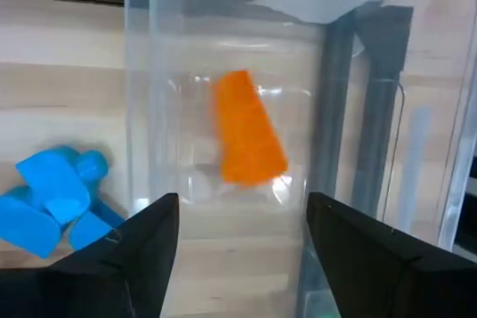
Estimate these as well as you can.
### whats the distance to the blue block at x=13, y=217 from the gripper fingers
9.2 in.

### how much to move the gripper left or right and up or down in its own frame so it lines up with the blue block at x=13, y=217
Left: 7.4 in, down: 3.0 in.

